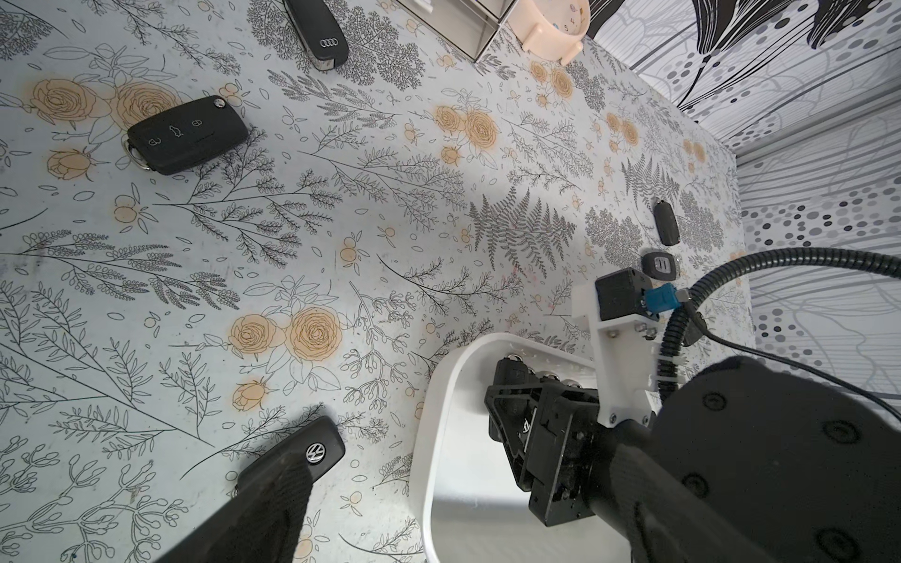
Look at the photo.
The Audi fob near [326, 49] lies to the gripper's left.
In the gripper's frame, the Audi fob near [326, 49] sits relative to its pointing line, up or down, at 132 millimetres up.
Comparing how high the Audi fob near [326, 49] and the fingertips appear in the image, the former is higher.
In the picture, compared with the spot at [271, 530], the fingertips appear higher.
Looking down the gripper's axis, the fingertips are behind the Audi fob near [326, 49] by 258 millimetres.
